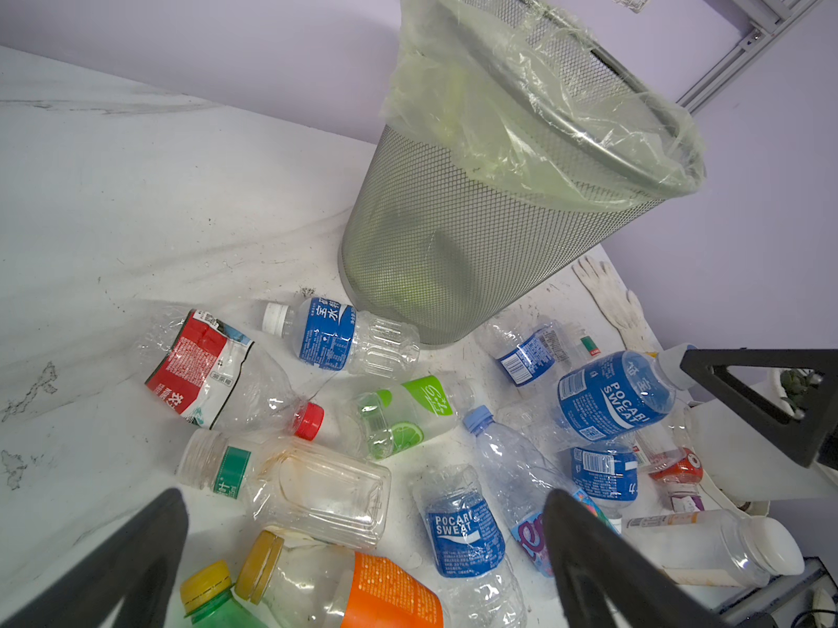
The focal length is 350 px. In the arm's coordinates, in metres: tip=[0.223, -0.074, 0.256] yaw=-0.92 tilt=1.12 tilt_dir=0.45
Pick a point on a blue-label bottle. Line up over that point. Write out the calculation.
Blue-label bottle: at (326, 336)
Where the gripper would land: (252, 554)
Gap right in the picture ≈ 0.036 m
Gap up in the picture ≈ 0.164 m
Picture right, in the arm's axes = (cos(yaw), sin(yaw)) = (cos(-0.92), sin(-0.92)) = (0.606, -0.796)
Picture up, in the arm's axes = (-sin(yaw), cos(yaw)) = (0.796, 0.606)
Move = gap right × picture right + gap up × picture up = 0.036 × (0.606, -0.796) + 0.164 × (0.796, 0.606) = (0.152, 0.071) m
New position = tip + move = (0.223, -0.074) + (0.152, 0.071) = (0.375, -0.003) m
Distance to move = √(0.152² + 0.071²) = 0.168 m
Already lined up (within 0.02 m)? 0.168 ≥ 0.02, so no
